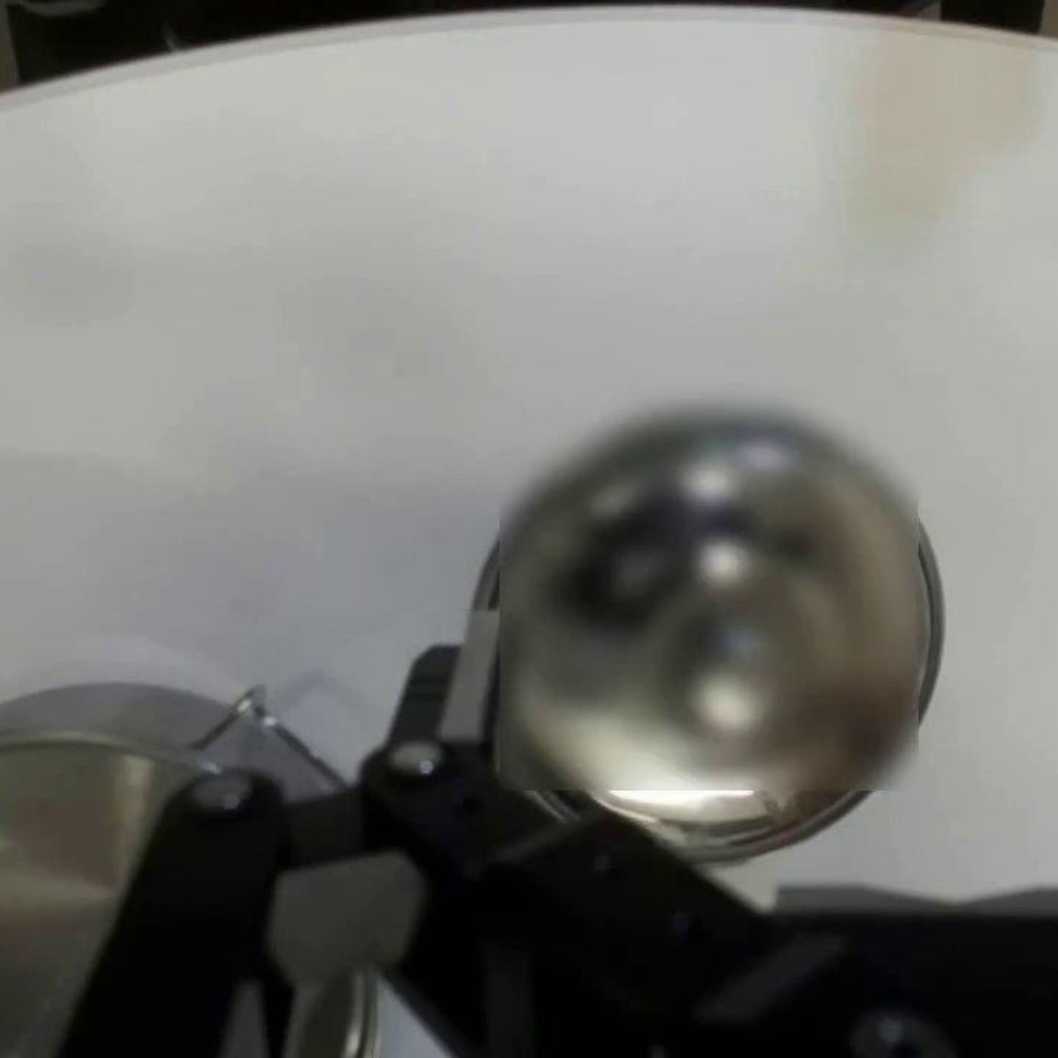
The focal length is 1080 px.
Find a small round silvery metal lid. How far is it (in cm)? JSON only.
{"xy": [713, 570], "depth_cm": 20.2}
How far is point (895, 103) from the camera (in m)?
0.196
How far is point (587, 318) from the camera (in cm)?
19.8
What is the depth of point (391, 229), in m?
0.190
